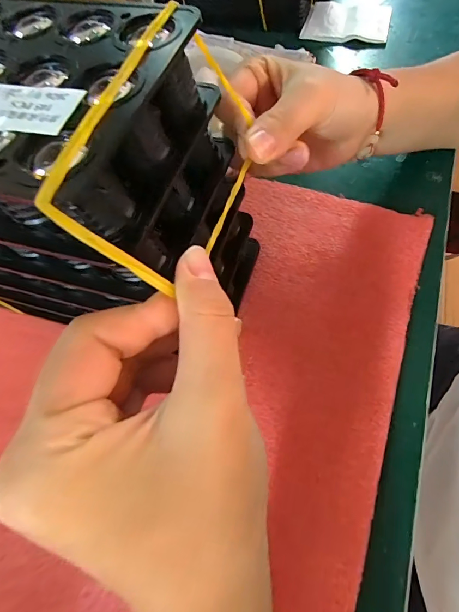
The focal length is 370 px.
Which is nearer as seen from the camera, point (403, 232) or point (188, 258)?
point (188, 258)

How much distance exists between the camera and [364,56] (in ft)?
1.21

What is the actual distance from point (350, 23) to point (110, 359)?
46.1 cm

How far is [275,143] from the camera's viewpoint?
167mm

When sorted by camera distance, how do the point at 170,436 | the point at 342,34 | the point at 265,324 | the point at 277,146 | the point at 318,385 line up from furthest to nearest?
the point at 342,34
the point at 265,324
the point at 318,385
the point at 277,146
the point at 170,436

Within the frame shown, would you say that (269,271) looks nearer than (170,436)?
No

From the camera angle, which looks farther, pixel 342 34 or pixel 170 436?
pixel 342 34

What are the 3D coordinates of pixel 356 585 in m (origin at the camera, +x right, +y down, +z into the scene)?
(0.065, 0.136, 0.196)

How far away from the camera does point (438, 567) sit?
0.33 m

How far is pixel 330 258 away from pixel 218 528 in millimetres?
194

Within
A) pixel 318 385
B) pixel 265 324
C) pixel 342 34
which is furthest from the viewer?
pixel 342 34

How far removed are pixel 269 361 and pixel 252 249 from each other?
8.8 cm

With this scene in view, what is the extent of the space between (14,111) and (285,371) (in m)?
0.19

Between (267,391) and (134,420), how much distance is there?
13.5 centimetres

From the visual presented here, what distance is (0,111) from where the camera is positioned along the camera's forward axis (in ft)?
0.42

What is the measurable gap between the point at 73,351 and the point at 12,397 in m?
0.19

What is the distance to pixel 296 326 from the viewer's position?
0.25m

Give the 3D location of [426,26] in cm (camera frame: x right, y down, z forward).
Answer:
(23.0, -32.8, 36.1)

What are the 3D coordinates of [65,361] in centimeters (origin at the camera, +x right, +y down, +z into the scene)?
(-4.6, 1.5, 11.9)

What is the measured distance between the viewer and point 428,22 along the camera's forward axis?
0.36m

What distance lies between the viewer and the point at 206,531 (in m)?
0.12

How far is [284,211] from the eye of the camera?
0.29m

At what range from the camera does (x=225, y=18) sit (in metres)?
0.42
